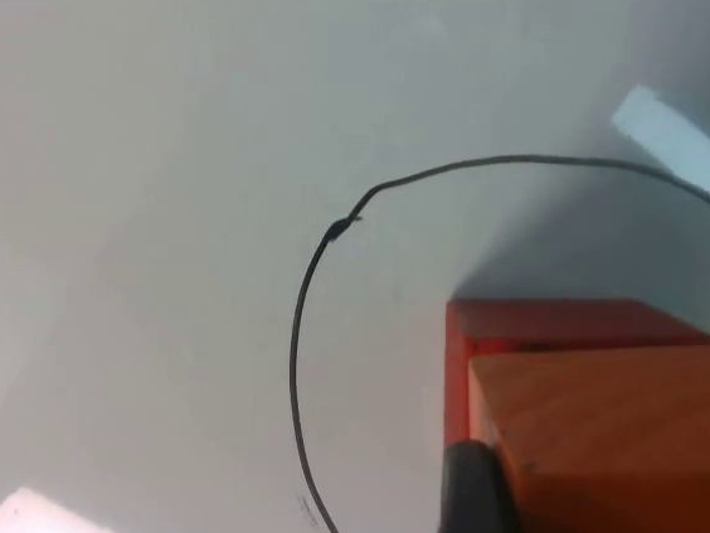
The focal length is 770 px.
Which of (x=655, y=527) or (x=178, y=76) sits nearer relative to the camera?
(x=655, y=527)

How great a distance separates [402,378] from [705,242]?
0.295ft

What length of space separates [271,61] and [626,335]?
11.6 centimetres

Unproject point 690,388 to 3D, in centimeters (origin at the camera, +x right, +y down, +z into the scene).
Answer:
(5.8, 2.1, 13.3)

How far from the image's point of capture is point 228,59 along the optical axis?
0.692 feet

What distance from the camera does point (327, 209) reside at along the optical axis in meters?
0.213

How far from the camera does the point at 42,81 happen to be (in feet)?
0.708

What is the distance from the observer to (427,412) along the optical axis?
0.713ft

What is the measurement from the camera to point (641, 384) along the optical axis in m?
0.136

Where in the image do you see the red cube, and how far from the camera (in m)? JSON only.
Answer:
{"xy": [570, 321], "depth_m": 0.184}

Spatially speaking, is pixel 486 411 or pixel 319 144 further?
pixel 319 144

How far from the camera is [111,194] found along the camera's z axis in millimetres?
218

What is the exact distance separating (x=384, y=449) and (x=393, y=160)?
82 mm

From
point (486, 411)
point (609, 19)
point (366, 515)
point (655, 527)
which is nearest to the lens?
point (655, 527)

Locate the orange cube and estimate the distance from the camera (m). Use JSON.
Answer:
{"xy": [621, 455], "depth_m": 0.107}

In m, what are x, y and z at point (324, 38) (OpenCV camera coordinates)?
(-0.008, -0.061, 0.208)

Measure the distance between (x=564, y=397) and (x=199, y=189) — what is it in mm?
123

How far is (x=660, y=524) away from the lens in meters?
0.103

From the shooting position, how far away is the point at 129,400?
22.4cm
